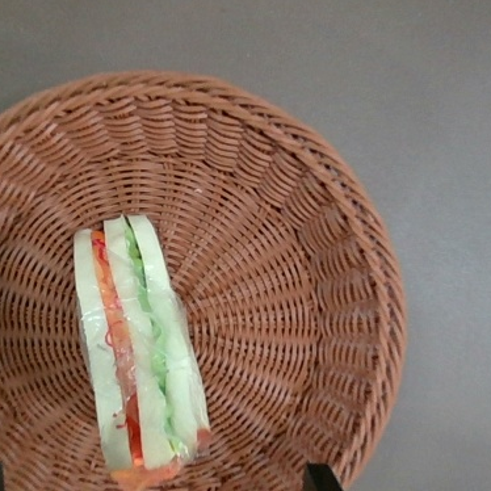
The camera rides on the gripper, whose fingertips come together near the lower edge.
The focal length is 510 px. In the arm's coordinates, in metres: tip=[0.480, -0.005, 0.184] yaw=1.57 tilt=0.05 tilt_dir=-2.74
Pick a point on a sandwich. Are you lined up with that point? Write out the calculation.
Sandwich: pixel (139, 357)
Spot straight below the gripper: (170, 406)
Offset right in the picture ≈ -0.015 m
Offset up in the picture ≈ 0.020 m
Picture right, in the arm's axes = (cos(yaw), sin(yaw)) = (cos(1.57), sin(1.57)) = (0.001, 1.000)
Picture up, in the arm's axes = (-sin(yaw), cos(yaw)) = (-1.000, 0.001)
Move = offset right × picture right + offset up × picture up = -0.015 × (0.001, 1.000) + 0.020 × (-1.000, 0.001) = (-0.020, -0.015) m
Target = tip + move = (0.480, -0.005) + (-0.020, -0.015) = (0.460, -0.020) m
Length of the move = √((-0.020)² + (-0.015)²) = 0.025 m
Lined up (within 0.02 m)? 0.025 ≥ 0.02, so no
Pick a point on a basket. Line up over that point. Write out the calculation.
Basket: pixel (297, 248)
Spot straight below the gripper: (170, 406)
Offset right in the picture ≈ 0.075 m
Offset up in the picture ≈ 0.070 m
Picture right, in the arm's axes = (cos(yaw), sin(yaw)) = (cos(1.57), sin(1.57)) = (0.001, 1.000)
Picture up, in the arm's axes = (-sin(yaw), cos(yaw)) = (-1.000, 0.001)
Move = offset right × picture right + offset up × picture up = 0.075 × (0.001, 1.000) + 0.070 × (-1.000, 0.001) = (-0.070, 0.075) m
Target = tip + move = (0.480, -0.005) + (-0.070, 0.075) = (0.410, 0.070) m
Length of the move = √((-0.070)² + 0.075²) = 0.103 m
Lined up to begin with (within 0.02 m)? 0.103 ≥ 0.02, so no
